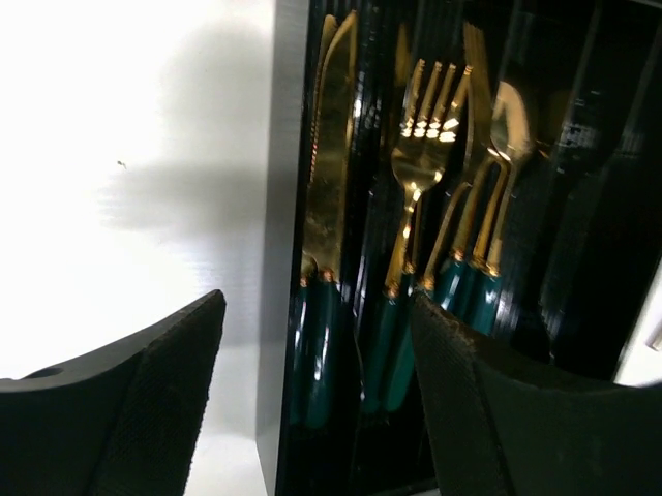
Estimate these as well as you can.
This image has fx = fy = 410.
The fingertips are 54 mm off the tabletop.
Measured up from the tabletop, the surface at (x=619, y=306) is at 38 mm.
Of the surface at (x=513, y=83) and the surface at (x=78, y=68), the surface at (x=513, y=83) is higher.
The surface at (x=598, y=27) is 26 mm above the tabletop.
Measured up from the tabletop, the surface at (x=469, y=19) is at 39 mm.
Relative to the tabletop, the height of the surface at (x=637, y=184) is 25 mm.
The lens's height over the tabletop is 182 mm.
